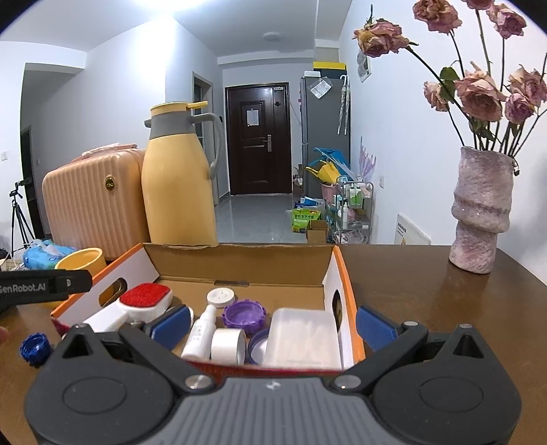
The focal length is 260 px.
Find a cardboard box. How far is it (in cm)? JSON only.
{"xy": [318, 229], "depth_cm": 213.3}
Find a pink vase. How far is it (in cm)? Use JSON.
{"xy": [481, 207], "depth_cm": 34.3}
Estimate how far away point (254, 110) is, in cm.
407.2
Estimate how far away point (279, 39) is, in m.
2.955
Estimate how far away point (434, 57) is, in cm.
67.4
